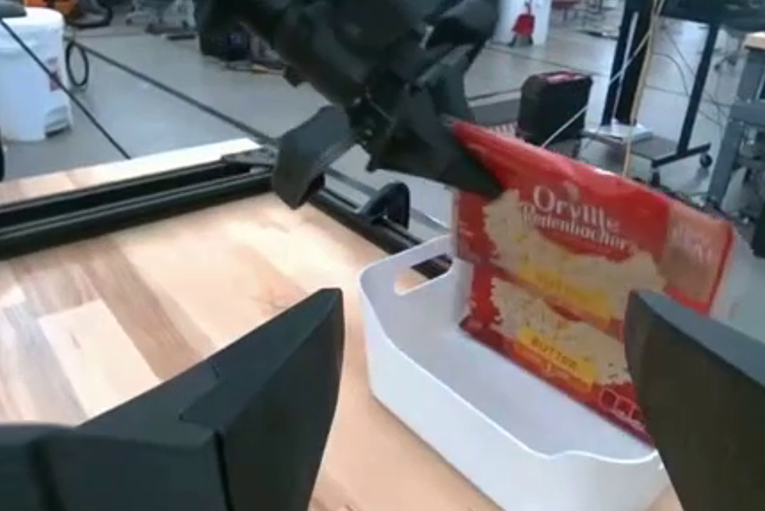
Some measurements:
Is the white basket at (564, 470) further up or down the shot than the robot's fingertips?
Down.
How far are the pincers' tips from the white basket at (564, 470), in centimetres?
18.8 cm.
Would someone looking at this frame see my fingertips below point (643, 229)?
Yes.
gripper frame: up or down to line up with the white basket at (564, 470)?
Down.
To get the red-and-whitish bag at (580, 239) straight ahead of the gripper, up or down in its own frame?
Down.
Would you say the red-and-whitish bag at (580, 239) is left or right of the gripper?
Right.
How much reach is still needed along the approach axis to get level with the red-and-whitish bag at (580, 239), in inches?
7.6 in.
